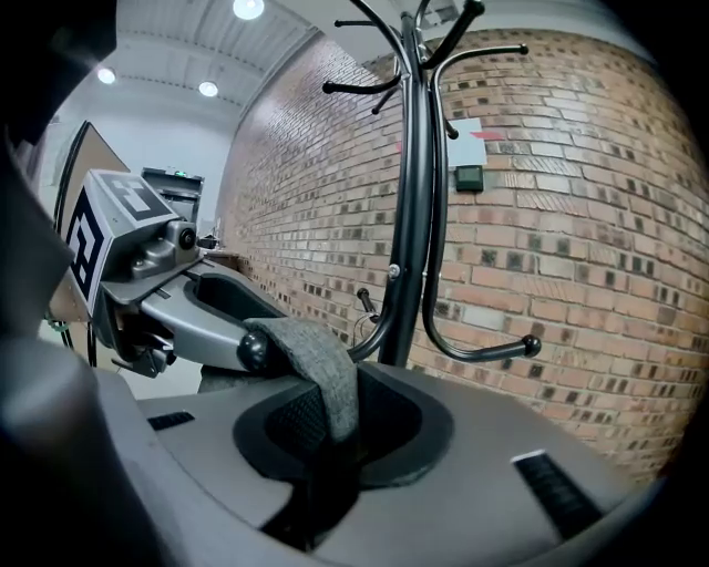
Along the viewing direction, how far away is the spot at pixel [203, 227] in meters?
3.56
Which of the spot at pixel [268, 142] and the spot at pixel [499, 268] is at the greater distance from the camera?
spot at pixel [268, 142]
what is distance of the spot at pixel [223, 295] to the camera
In meters, please.
0.13
the spot at pixel [258, 228] further from lens than the spot at pixel [451, 147]
Return a boolean.
true
Give me the depth of the spot at pixel [226, 223]. In meters, please.
2.47
In three-dimensional space, how far apart are the spot at pixel [499, 268] and the spot at pixel [223, 295] in meters?
0.59
Find the real distance, not the image one, between the spot at pixel [203, 227] and the spot at pixel [451, 147]. In meters, please.
5.57
